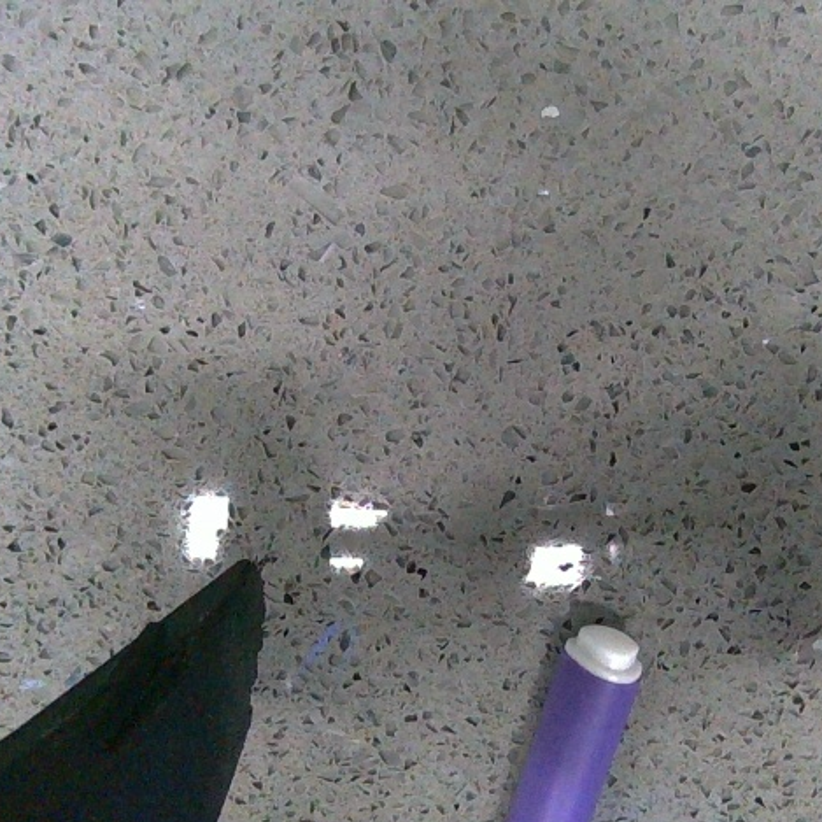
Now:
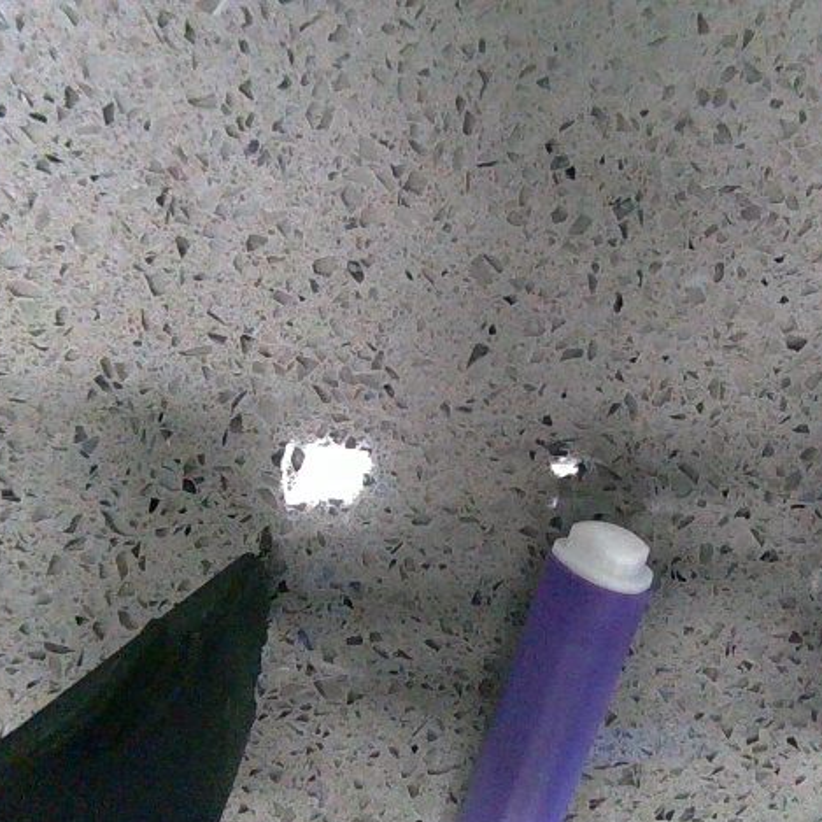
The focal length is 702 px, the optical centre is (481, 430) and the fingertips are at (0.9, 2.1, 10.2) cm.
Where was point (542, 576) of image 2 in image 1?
[557, 669]
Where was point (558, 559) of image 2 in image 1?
[568, 654]
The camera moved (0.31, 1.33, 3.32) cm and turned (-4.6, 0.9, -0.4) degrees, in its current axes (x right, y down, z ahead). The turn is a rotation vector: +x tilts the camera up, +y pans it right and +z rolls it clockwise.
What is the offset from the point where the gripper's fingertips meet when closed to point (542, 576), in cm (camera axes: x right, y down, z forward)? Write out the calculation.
In image 1: (557, 669)
Lens distortion: small
Corrected for the turn = (557, 669) rotated by (4.6, -0.9, 0.4) degrees = (543, 608)
Parallax in y = 608 - 576 = 32 px
Pixels from centre = 608 - 430 = 178 px
Depth = (focal length * move down - pixels from centre * move ahead) / parallax = (702 * 1.33 - 178 * 3.32) / 32 = (933.66 - 590.96) / 32 = 342.7 / 32 = 10.7 cm
Right of the camera = (x - centre x) * depth / focal length = (542 - 481) * 10.7 / 702 = 0.9 cm
Down from the camera = (y - centre y) * depth / focal length = (576 - 430) * 10.7 / 702 = 2.2 cm
From the fingertips = (right, down, depth) - fingertips = (0.9, 2.2, 10.7) - (0.9, 2.1, 10.2) = (0.0, 0.1, 0.5) cm
Is that point where the fingertips would close? yes
